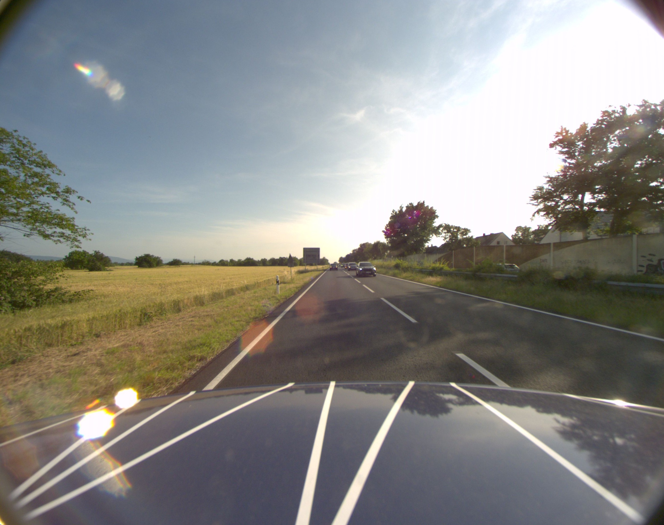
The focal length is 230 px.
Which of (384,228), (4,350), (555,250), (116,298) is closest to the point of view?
(4,350)

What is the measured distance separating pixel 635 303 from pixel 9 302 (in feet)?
67.5

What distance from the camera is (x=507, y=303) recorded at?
8406 mm

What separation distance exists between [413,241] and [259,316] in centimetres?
6961

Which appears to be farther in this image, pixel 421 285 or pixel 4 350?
pixel 421 285

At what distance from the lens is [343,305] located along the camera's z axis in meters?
8.99

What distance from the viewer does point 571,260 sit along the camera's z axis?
20.5m

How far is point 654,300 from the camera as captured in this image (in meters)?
6.34

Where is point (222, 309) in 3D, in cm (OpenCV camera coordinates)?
(-416, 167, 878)

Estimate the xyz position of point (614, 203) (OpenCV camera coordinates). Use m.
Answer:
(27.12, -5.89, 22.52)

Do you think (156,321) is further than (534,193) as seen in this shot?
No

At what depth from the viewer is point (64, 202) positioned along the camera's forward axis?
1088cm

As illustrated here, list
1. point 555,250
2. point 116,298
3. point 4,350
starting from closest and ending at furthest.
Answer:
1. point 4,350
2. point 116,298
3. point 555,250

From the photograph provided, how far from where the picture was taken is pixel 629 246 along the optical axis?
54.2 feet

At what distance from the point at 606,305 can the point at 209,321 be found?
11524mm

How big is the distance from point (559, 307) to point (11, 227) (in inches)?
756

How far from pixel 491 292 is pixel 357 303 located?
617 cm

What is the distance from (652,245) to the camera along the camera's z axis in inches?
605

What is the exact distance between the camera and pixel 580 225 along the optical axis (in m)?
23.4

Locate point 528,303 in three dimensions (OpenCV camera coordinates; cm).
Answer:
(676, 134, 807)

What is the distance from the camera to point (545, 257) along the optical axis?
23.1 metres

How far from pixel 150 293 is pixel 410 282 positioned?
1750 cm

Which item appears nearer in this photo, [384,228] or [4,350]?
[4,350]
